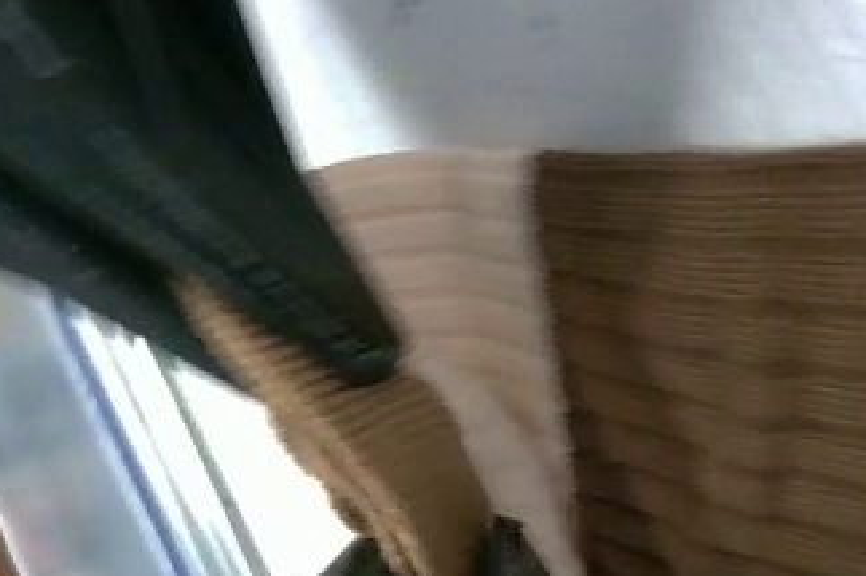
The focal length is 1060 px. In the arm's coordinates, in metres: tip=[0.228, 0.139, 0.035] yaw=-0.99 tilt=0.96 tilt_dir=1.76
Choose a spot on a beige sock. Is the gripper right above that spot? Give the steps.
Beige sock: at (754, 427)
Going straight down, the gripper lands at: (448, 546)
Gap right in the picture: about 0.033 m
Gap up in the picture: about 0.029 m
Picture right, in the arm's axes = (cos(yaw), sin(yaw)) = (cos(-0.99), sin(-0.99)) = (0.549, -0.836)
Picture up, in the arm's axes = (-sin(yaw), cos(yaw)) = (0.836, 0.549)
Move = gap right * picture right + gap up * picture up = 0.033 * (0.549, -0.836) + 0.029 * (0.836, 0.549) = (0.042, -0.012) m
New position = tip + move = (0.228, 0.139) + (0.042, -0.012) = (0.270, 0.127) m
Length of the move = sqrt(0.042^2 + (-0.012)^2) = 0.044 m
Lined up (within 0.02 m)? 0.044 >= 0.02, so no
